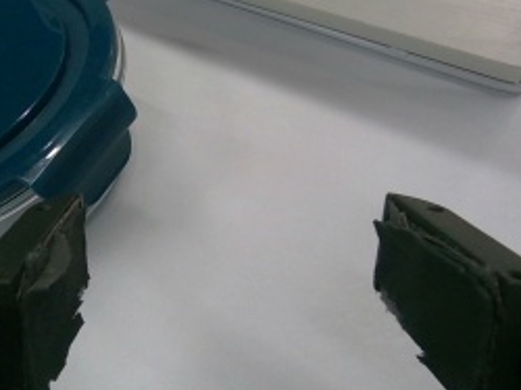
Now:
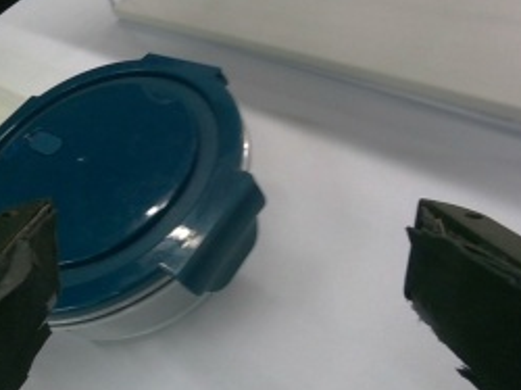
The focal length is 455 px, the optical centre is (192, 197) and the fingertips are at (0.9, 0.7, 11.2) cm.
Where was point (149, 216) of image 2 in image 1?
[9, 127]
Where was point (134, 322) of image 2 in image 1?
out of view
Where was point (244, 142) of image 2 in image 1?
[116, 52]
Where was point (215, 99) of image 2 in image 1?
[90, 8]
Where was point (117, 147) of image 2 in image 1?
out of view
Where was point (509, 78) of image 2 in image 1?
[388, 4]
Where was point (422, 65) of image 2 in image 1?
out of view
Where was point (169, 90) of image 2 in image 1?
[42, 0]
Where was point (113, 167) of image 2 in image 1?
out of view
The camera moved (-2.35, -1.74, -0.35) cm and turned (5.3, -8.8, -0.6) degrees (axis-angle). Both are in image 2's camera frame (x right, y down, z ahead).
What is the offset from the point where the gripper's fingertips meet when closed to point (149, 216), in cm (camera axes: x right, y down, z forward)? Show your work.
In image 1: (9, 127)
Lens distortion: small
With the camera's turn undone = (9, 127) rotated by (-5.3, 8.8, 0.6) degrees = (88, 171)
Disparity in x = 88 - 149 = -61 px
Pixels from centre = 88 - 192 = -104 px
Depth = (focal length * move right - pixels from centre * move ahead) / disparity = (455 * (-2.35) - (-104) * (-0.35)) / (-61) = (-1069.25 - 36.4) / (-61) = -1105.65 / (-61) = 18.1 cm
Right of the camera = (x - centre x) * depth / focal length = (149 - 192) * 18.1 / 455 = -1.7 cm
Down from the camera = (y - centre y) * depth / focal length = (216 - 197) * 18.1 / 455 = 0.8 cm
From the fingertips = (right, down, depth) - fingertips = (-1.7, 0.8, 18.1) - (0.9, 0.7, 11.2) = (-2.6, 0.1, 6.9) cm
Between the fingers? no
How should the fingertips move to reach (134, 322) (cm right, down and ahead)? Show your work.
In image 1: out of view, so can't triangulate
Estimated depth ~ 18.5 cm
Right of the camera = (x - centre x) * depth / focal length = (134 - 192) * 18.5 / 455 = -2.4 cm
Down from the camera = (y - centre y) * depth / focal length = (322 - 197) * 18.5 / 455 = 5.1 cm
From the fingertips = (right, down, depth) - fingertips = (-2.4, 5.1, 18.5) - (0.9, 0.7, 11.2) = (-3.3, 4.4, 7.3) cm
Between the fingers? no
